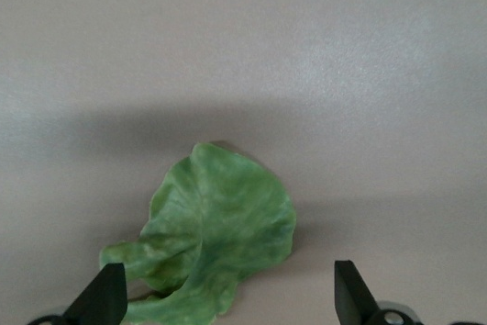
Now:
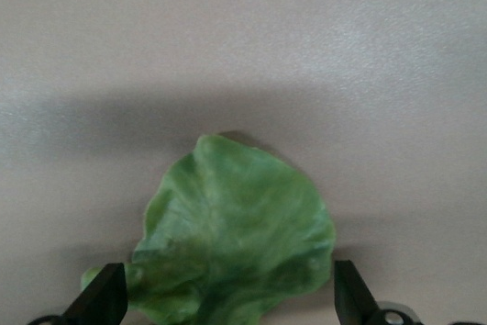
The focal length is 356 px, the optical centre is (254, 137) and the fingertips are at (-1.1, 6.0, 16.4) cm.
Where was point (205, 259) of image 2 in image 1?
[197, 234]
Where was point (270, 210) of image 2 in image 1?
[246, 199]
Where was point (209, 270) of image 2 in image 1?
[200, 244]
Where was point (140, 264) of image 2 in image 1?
[146, 242]
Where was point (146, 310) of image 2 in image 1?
[147, 279]
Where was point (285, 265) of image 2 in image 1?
[257, 241]
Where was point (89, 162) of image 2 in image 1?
[109, 162]
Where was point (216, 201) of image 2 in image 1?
[207, 192]
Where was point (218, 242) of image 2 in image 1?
[207, 221]
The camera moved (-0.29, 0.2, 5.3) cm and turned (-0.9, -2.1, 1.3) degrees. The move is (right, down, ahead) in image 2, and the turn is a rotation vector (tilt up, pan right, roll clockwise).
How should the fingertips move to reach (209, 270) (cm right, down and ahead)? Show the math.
Match in image 1: (200, 244)
Lens distortion: small
With the camera's turn undone = (200, 244) rotated by (0.9, 2.1, -1.3) degrees = (216, 238)
Disparity in y = 238 - 270 = -32 px
Pixels from centre = 238 - 137 = 101 px
Depth = (focal length * move down - pixels from centre * move ahead) / disparity = (356 * 0.2 - 101 * 5.3) / (-32) = (71.2 - 535.3) / (-32) = -464.1 / (-32) = 14.5 cm
Right of the camera = (x - centre x) * depth / focal length = (209 - 254) * 14.5 / 356 = -1.8 cm
Down from the camera = (y - centre y) * depth / focal length = (270 - 137) * 14.5 / 356 = 5.4 cm
From the fingertips = (right, down, depth) - fingertips = (-1.8, 5.4, 14.5) - (-1.1, 6.0, 16.4) = (-0.7, -0.6, -1.9) cm
Between the fingers? yes
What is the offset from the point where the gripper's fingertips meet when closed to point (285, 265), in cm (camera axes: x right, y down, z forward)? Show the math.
Match in image 1: (257, 241)
Lens distortion: small
With the camera's turn undone = (257, 241) rotated by (0.9, 2.1, -1.3) degrees = (272, 235)
Disparity in y = 235 - 265 = -30 px
Pixels from centre = 235 - 137 = 98 px
Depth = (focal length * move down - pixels from centre * move ahead) / disparity = (356 * 0.2 - 98 * 5.3) / (-30) = (71.2 - 519.4) / (-30) = -448.2 / (-30) = 14.9 cm
Right of the camera = (x - centre x) * depth / focal length = (285 - 254) * 14.9 / 356 = 1.3 cm
Down from the camera = (y - centre y) * depth / focal length = (265 - 137) * 14.9 / 356 = 5.4 cm
From the fingertips = (right, down, depth) - fingertips = (1.3, 5.4, 14.9) - (-1.1, 6.0, 16.4) = (2.4, -0.6, -1.5) cm
Between the fingers? maybe
